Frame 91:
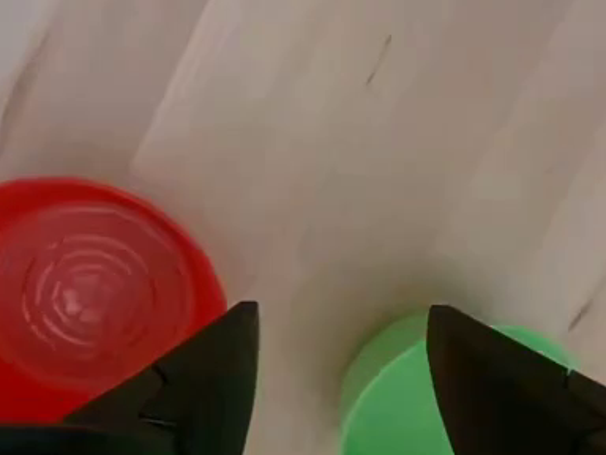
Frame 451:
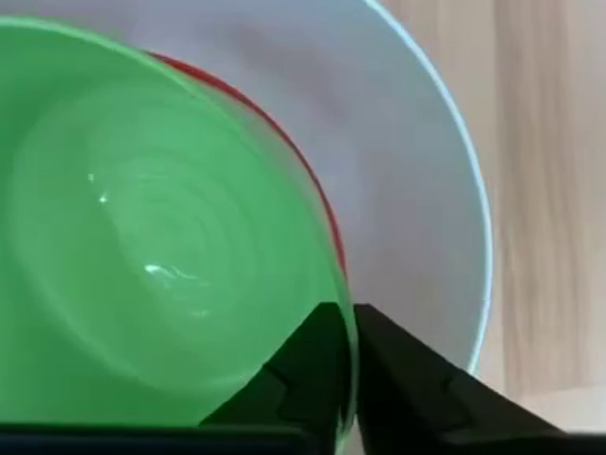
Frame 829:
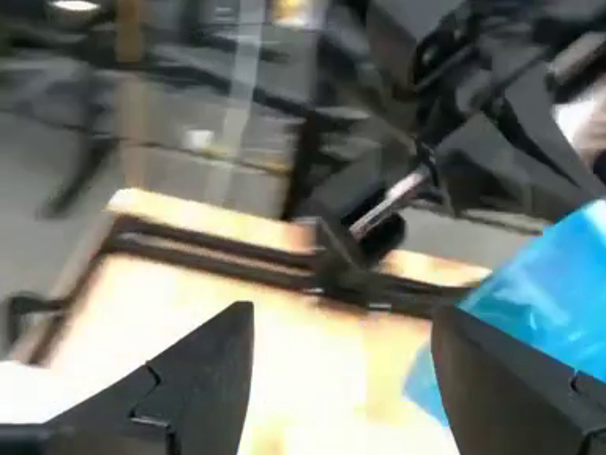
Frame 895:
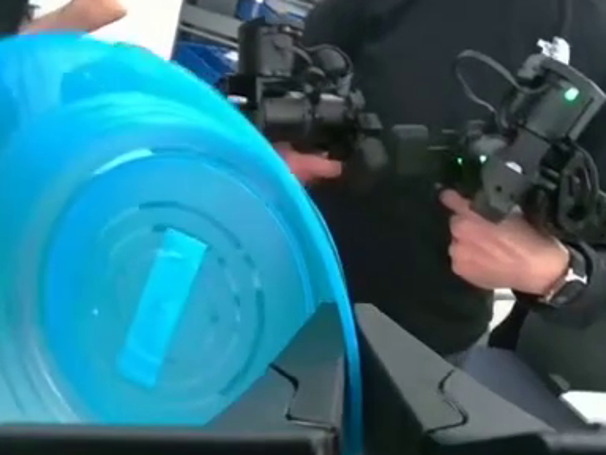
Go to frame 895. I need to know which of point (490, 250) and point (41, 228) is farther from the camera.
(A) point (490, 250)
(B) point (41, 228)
(A) point (490, 250)
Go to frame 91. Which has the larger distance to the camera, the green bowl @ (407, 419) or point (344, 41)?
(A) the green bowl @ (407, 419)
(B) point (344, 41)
(A) the green bowl @ (407, 419)
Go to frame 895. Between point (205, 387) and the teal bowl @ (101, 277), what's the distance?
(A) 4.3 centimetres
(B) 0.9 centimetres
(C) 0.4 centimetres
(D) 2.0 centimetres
(A) 4.3 centimetres
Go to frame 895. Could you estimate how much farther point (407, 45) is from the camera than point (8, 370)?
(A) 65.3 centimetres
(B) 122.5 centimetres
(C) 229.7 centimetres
(A) 65.3 centimetres
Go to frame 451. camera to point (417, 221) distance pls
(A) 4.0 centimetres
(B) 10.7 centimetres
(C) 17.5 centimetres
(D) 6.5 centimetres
(C) 17.5 centimetres
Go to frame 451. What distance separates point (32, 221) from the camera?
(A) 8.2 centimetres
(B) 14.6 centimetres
(B) 14.6 centimetres
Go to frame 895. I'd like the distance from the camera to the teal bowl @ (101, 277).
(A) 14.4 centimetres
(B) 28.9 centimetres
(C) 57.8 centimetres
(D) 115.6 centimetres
(A) 14.4 centimetres
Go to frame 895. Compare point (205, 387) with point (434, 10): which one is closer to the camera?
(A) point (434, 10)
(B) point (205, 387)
(B) point (205, 387)
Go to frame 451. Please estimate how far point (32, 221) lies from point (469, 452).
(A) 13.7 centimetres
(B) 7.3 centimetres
(A) 13.7 centimetres
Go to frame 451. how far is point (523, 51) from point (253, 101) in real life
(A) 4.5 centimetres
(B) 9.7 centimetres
(B) 9.7 centimetres
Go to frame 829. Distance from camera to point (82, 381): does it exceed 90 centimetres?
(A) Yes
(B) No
(B) No
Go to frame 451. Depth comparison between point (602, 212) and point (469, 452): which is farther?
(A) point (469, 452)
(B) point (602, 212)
(B) point (602, 212)
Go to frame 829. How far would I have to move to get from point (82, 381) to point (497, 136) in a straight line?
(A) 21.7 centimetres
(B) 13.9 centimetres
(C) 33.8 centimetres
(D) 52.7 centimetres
(D) 52.7 centimetres
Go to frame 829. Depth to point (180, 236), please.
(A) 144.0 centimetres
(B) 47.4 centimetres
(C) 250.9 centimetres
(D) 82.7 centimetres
(D) 82.7 centimetres
